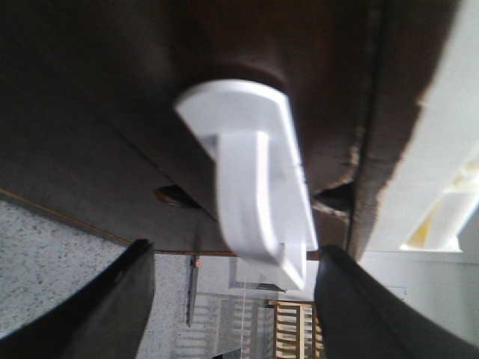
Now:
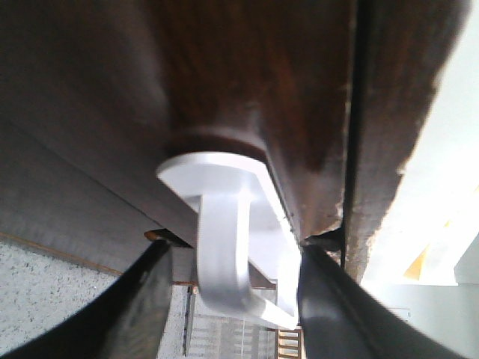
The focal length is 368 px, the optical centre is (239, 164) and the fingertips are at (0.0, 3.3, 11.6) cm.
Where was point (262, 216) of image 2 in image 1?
[279, 161]
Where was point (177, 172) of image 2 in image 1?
[194, 104]
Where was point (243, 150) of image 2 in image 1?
[263, 79]
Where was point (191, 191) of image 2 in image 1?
[208, 128]
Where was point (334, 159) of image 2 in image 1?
[354, 90]
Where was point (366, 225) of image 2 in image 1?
[378, 174]
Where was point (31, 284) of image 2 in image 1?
[39, 247]
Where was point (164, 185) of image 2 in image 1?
[180, 122]
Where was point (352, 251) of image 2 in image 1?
[361, 208]
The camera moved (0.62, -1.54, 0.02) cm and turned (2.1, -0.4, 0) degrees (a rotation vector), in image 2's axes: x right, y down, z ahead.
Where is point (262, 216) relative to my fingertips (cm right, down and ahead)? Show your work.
Match in image 1: (279, 161)
Lens distortion: small
With the camera's turn undone = (279, 161) rotated by (-2.1, 0.4, 0) degrees = (282, 174)
Parallax in y = 174 − 216 = -42 px
Pixels from centre = 174 − 164 = 10 px
Depth = (focal length × move down − pixels from centre × move ahead) / parallax = (368 × (-1.54) − 10 × 0.02) / (-42) = (-566.72 − 0.2) / (-42) = -566.92 / (-42) = 13.5 cm
Right of the camera = (x − centre x) × depth / focal length = (262 − 239) × 13.5 / 368 = 0.8 cm
Down from the camera = (y − centre y) × depth / focal length = (216 − 164) × 13.5 / 368 = 1.9 cm
Offset = (right, down, depth) − fingertips = (0.8, 1.9, 13.5) − (0.0, 3.3, 11.6) = (0.8, -1.4, 1.9) cm
Would closing now pinch that exact spot? no
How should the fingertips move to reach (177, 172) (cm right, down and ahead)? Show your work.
Match in image 1: (194, 104)
Lens distortion: small
With the camera's turn undone = (194, 104) rotated by (-2.1, 0.4, 0) degrees = (197, 118)
Parallax in y = 118 − 172 = -54 px
Pixels from centre = 118 − 164 = -46 px
Depth = (focal length × move down − pixels from centre × move ahead) / parallax = (368 × (-1.54) − (-46) × 0.02) / (-54) = (-566.72 − (-0.92)) / (-54) = -565.8 / (-54) = 10.5 cm
Right of the camera = (x − centre x) × depth / focal length = (177 − 239) × 10.5 / 368 = -1.8 cm
Down from the camera = (y − centre y) × depth / focal length = (172 − 164) × 10.5 / 368 = 0.2 cm
Offset = (right, down, depth) − fingertips = (-1.8, 0.2, 10.5) − (0.0, 3.3, 11.6) = (-1.8, -3.1, -1.1) cm
Would closing now pinch that exact spot? no
